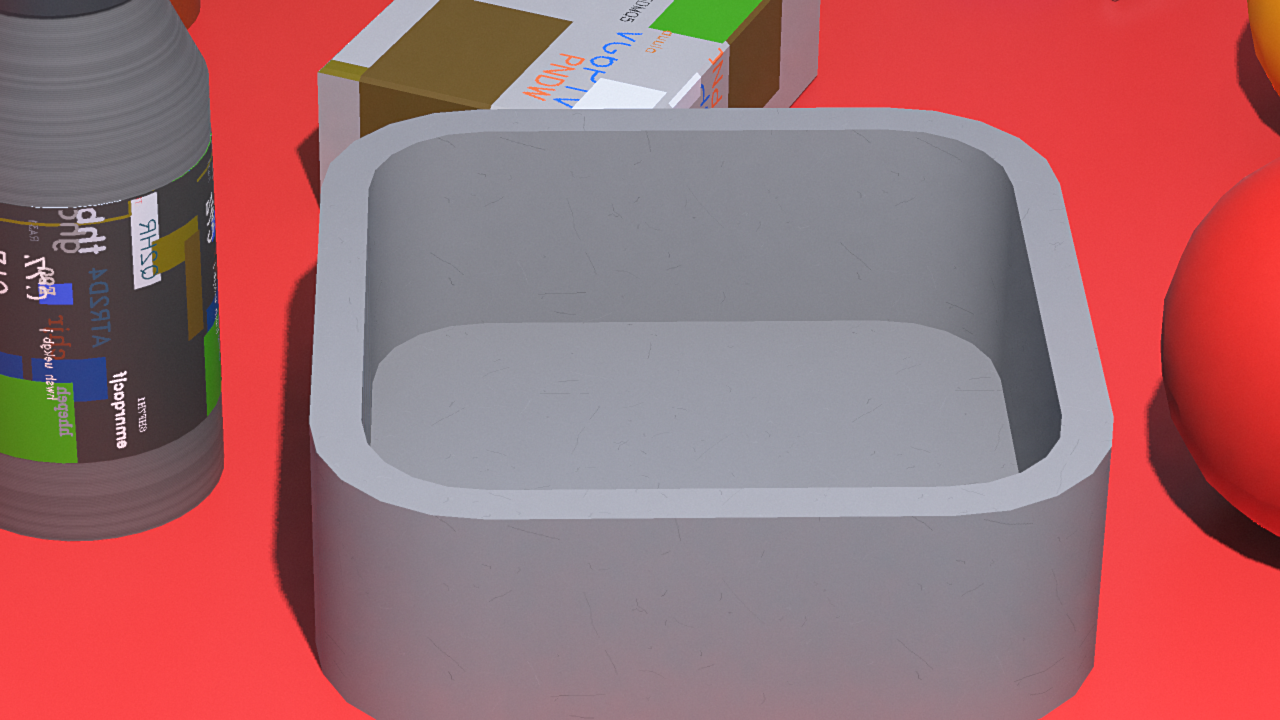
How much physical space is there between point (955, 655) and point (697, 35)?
176 millimetres

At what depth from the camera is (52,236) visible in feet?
2.300

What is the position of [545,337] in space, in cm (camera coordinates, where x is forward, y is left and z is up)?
(78.1, 1.6, 0.4)

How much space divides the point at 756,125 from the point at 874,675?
0.123 metres

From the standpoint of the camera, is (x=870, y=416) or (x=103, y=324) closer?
(x=103, y=324)

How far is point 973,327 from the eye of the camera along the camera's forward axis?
2.556 ft

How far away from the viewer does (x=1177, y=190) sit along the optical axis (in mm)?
833

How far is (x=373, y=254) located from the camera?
0.758 meters

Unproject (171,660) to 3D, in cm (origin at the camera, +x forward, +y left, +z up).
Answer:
(70.3, 7.2, -4.6)

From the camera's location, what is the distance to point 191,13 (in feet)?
2.895

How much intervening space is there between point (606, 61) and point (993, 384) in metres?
0.096

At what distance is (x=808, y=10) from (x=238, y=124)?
10.9 cm

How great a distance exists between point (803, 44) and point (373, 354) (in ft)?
0.432

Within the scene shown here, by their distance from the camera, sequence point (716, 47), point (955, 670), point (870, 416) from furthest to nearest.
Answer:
point (716, 47) → point (870, 416) → point (955, 670)

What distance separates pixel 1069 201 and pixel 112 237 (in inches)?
8.03

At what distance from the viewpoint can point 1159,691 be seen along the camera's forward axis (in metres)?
0.700

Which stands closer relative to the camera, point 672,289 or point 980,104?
point 672,289

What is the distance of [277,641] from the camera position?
708 mm

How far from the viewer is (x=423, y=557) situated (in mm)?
670

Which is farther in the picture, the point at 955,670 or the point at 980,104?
the point at 980,104

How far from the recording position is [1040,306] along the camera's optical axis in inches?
28.29

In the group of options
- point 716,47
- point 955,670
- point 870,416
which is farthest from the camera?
point 716,47

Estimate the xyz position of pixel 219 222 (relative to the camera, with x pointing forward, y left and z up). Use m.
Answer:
(0.819, 0.076, 0.025)
